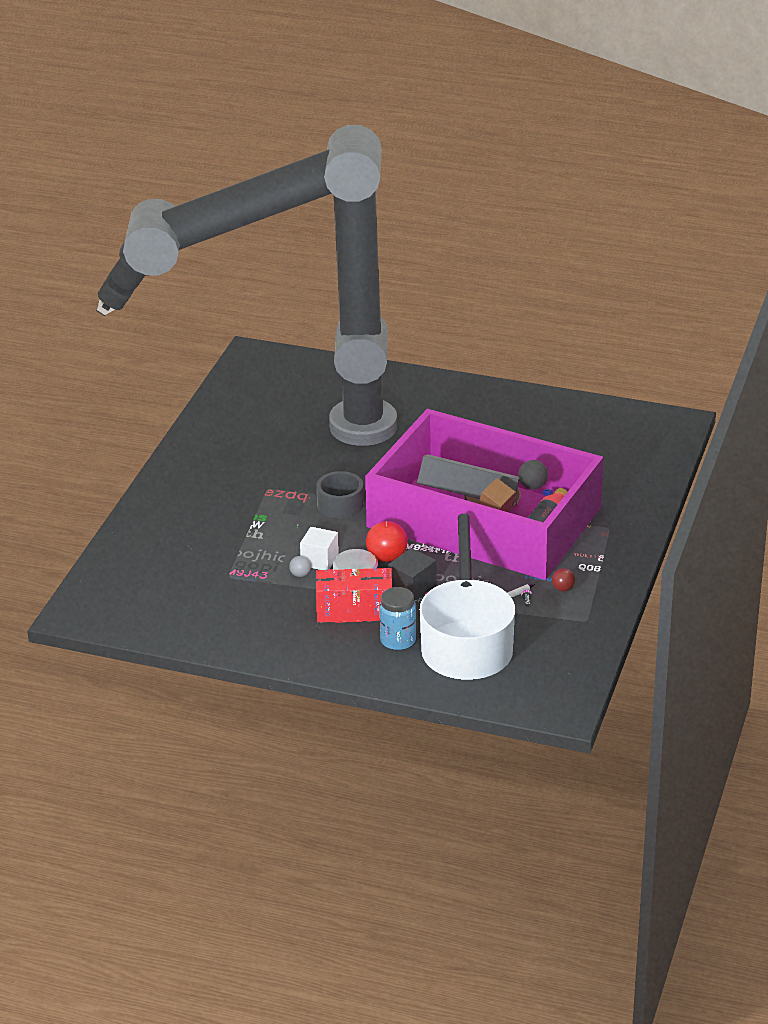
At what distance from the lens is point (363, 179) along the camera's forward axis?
449.9 cm

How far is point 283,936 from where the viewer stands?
15.728 feet

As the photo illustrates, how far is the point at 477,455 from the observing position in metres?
4.72

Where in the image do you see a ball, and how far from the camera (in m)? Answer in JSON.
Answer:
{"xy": [563, 580], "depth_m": 4.417}

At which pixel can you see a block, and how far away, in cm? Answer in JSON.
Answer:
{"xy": [319, 547], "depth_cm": 447.9}

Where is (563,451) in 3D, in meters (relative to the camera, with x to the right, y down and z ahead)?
(0.347, -0.117, 4.611)

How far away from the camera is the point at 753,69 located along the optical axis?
765.5 centimetres

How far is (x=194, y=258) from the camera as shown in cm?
701.2

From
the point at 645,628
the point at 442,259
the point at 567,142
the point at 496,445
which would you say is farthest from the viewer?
the point at 567,142

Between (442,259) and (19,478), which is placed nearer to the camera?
(19,478)

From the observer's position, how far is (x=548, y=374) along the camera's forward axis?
646.9cm

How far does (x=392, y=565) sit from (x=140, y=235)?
0.79 m

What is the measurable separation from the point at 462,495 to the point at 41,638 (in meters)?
0.88

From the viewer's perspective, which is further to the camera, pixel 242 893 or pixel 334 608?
pixel 242 893

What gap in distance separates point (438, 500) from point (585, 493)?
0.941ft

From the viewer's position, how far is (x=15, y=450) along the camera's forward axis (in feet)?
20.39

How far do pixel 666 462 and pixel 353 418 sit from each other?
637 mm

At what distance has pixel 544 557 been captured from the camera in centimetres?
444.5

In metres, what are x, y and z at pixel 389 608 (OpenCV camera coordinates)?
(0.010, 0.172, 4.258)
